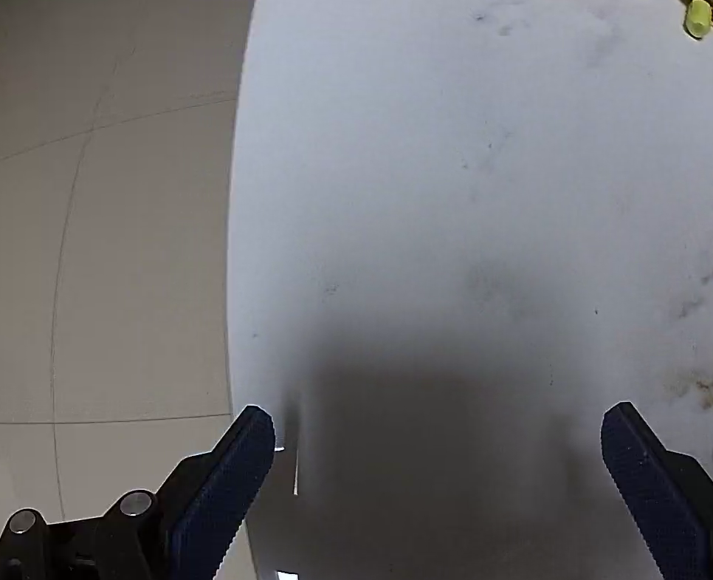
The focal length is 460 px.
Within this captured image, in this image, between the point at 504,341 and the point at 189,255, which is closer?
the point at 504,341

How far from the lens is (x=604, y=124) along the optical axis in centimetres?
18.3

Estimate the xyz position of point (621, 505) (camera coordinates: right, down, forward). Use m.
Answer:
(0.090, 0.077, 0.127)

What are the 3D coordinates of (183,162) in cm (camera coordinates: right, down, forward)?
(-44.8, -31.6, 106.3)

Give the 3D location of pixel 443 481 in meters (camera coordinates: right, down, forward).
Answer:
(0.026, 0.061, 0.134)

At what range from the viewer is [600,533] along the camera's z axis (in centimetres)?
12.4

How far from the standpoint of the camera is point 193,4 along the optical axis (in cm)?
129.4

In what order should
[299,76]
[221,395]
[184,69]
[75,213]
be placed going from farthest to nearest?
[184,69], [75,213], [221,395], [299,76]

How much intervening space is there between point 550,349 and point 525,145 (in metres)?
0.089

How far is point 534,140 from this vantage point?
0.178 meters

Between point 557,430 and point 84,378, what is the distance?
3.385 ft

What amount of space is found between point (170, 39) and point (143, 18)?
234mm

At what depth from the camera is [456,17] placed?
0.680 ft

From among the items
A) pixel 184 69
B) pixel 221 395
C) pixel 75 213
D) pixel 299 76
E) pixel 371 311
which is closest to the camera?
pixel 371 311

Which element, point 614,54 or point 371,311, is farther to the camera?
point 614,54

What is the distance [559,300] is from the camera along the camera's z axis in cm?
15.4

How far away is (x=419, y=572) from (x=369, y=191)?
135mm

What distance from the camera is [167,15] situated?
1.279 m

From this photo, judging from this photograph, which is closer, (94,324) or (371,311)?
(371,311)

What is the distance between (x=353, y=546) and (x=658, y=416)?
0.119 meters

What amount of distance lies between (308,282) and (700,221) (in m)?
0.178

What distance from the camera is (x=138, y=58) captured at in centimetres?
120.7

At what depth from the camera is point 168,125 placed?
110.6cm
